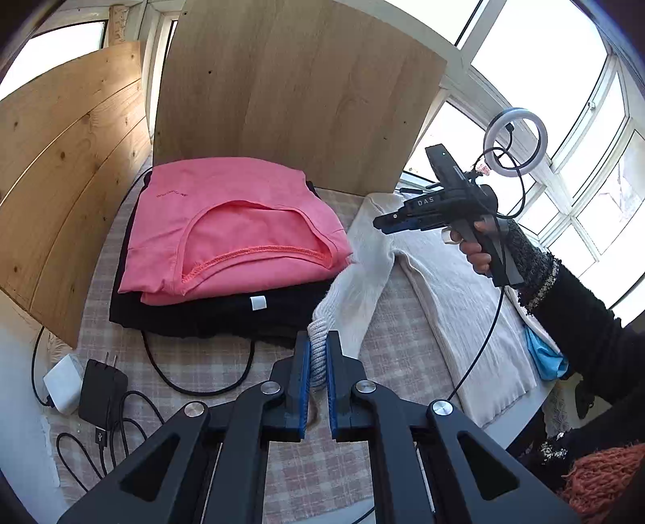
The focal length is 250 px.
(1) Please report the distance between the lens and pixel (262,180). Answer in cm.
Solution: 31.0cm
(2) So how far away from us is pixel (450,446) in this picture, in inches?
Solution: 1.8in
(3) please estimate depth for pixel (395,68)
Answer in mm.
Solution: 327mm
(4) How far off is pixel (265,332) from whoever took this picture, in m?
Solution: 0.249m
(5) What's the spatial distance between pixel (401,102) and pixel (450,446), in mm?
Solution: 526mm
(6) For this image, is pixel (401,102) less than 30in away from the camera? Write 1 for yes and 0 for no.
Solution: 1
